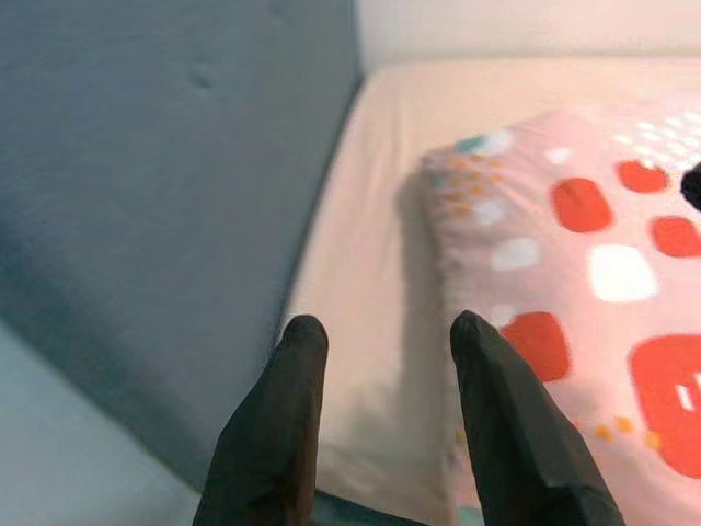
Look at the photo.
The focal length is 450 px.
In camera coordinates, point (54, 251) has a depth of 254 mm.
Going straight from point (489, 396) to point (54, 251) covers 266 mm.
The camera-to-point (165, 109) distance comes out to 332 mm.
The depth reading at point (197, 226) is 383 mm.
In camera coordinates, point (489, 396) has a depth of 78 mm.
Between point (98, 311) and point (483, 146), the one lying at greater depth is point (483, 146).
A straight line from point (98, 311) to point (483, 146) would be 429 mm long.
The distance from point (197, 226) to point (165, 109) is 99 mm.
